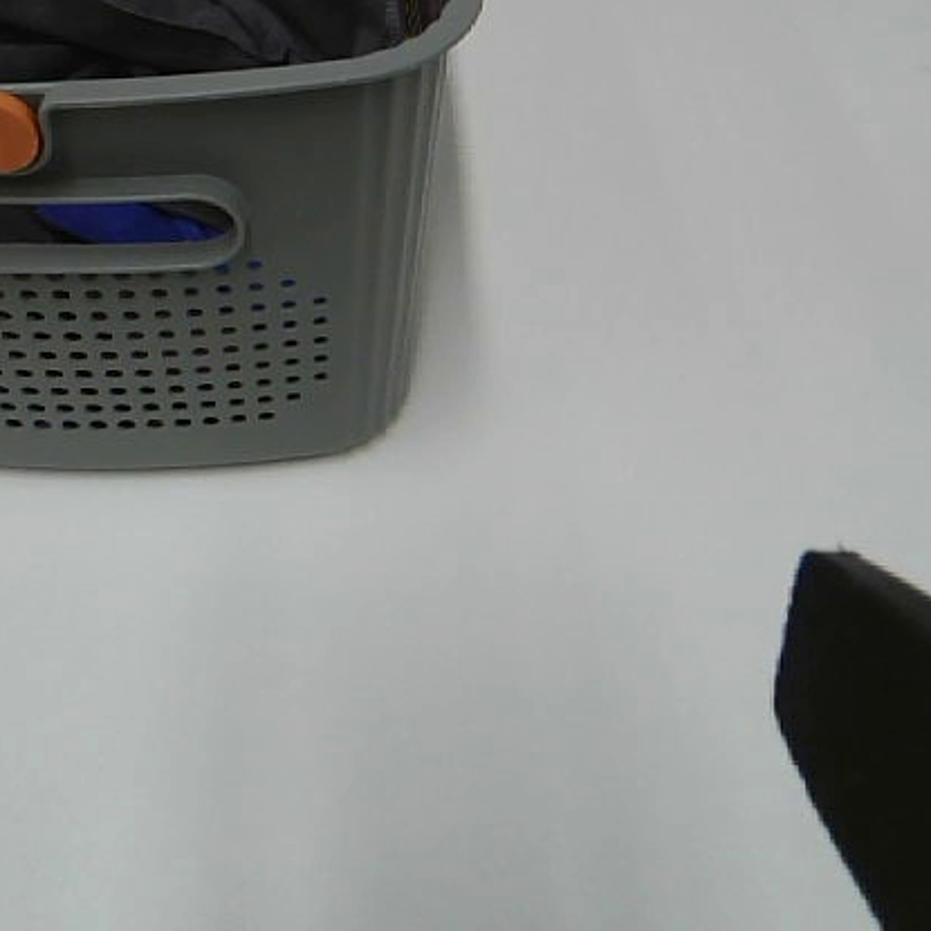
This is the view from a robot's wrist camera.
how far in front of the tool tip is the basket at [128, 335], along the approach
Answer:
About 24.3 centimeters
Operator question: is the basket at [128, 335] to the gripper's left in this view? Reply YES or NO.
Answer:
YES
